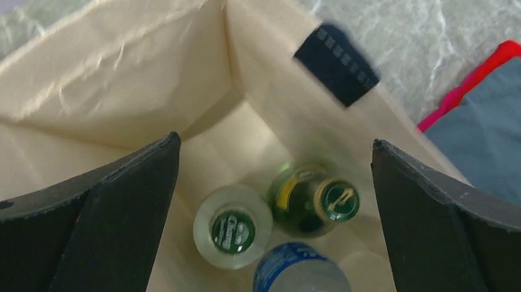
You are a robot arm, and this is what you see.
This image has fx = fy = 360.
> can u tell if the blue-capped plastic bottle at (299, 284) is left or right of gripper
right
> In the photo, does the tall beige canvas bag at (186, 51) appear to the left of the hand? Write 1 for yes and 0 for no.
1
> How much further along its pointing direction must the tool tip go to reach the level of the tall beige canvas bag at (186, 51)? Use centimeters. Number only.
8.1
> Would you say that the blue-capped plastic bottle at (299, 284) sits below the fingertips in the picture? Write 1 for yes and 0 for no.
1
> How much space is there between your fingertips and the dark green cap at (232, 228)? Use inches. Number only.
3.9
